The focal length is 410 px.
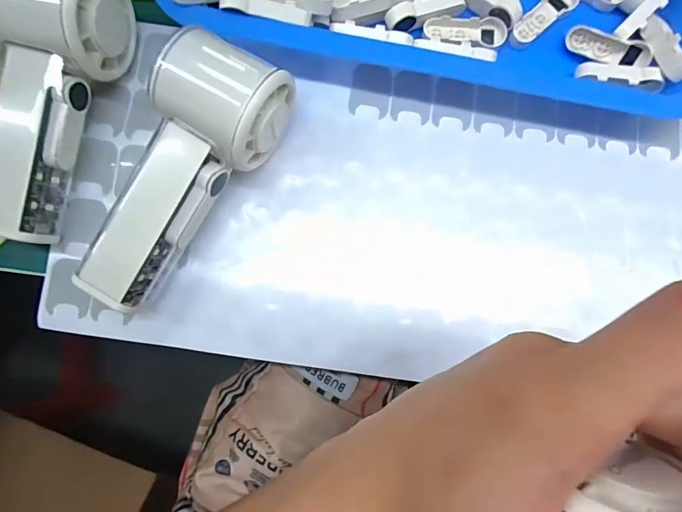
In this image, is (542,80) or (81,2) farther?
(542,80)

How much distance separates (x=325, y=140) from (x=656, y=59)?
20.2 cm

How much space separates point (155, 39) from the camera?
26.0 centimetres

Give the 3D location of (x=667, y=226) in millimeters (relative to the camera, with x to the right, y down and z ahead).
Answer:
(200, -18, 255)

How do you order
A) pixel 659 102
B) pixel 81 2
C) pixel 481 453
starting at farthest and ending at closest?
pixel 659 102, pixel 81 2, pixel 481 453

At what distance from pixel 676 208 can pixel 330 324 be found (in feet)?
0.740

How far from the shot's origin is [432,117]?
10.21 inches

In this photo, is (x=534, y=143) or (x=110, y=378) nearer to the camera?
(x=534, y=143)

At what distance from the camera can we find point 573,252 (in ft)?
0.814

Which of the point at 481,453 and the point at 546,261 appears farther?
the point at 546,261

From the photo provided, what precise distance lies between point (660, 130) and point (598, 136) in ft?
0.137

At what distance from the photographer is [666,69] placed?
0.241 metres

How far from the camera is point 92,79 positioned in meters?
0.231

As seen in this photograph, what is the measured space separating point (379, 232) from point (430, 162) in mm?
54

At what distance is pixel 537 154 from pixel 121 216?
24.6 centimetres

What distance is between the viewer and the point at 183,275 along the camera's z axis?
0.811ft

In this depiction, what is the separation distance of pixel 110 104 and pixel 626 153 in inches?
12.62

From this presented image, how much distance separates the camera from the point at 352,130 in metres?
0.258

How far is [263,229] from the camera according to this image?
250 millimetres

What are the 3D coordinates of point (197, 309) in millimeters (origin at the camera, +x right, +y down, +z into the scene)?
(-86, 32, 247)

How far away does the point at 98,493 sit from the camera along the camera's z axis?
94.4 cm

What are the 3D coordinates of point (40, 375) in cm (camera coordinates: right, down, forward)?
(-54.9, 21.7, 75.8)

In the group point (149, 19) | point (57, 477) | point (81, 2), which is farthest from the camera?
point (57, 477)
